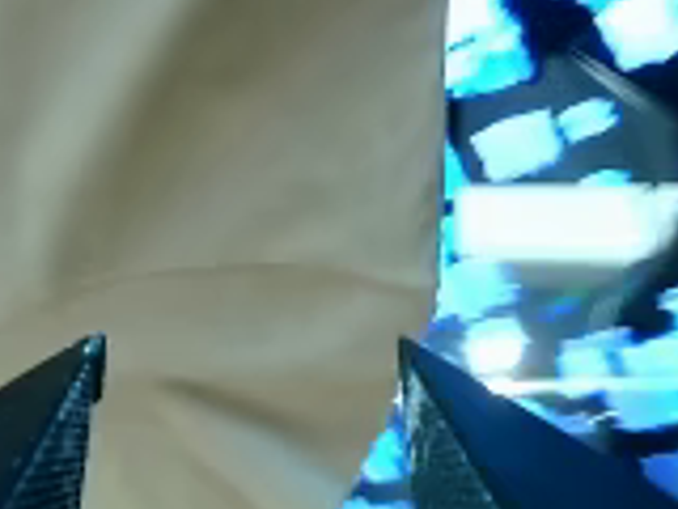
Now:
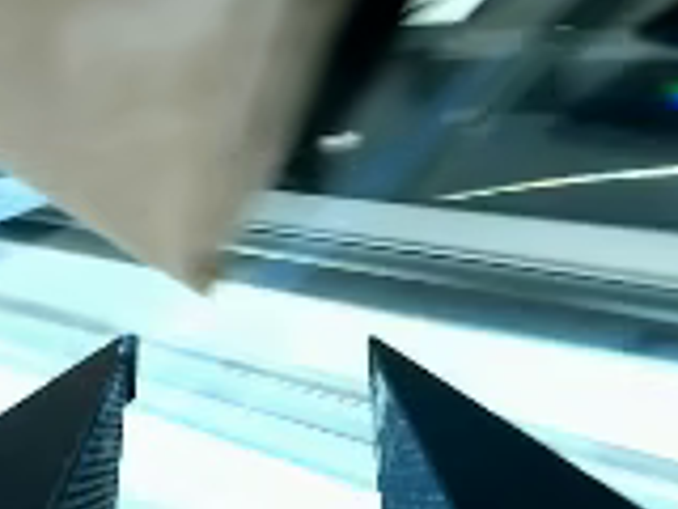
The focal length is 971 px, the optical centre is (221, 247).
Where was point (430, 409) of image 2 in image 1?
on the gripper
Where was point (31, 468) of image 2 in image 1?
on the gripper
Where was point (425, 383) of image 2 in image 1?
on the gripper
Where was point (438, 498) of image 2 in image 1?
on the gripper
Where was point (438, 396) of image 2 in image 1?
on the gripper
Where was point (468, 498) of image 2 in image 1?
on the gripper
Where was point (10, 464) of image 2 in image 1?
on the gripper
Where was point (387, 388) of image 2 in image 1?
on the gripper
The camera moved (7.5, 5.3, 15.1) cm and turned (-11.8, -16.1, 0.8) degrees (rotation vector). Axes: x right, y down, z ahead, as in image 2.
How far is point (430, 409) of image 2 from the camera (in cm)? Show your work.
Match in image 1: it moves with the camera, so can't triangulate
Estimated depth: about 13.5 cm
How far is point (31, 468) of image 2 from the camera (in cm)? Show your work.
Match in image 1: it moves with the camera, so can't triangulate
Estimated depth: about 11.5 cm
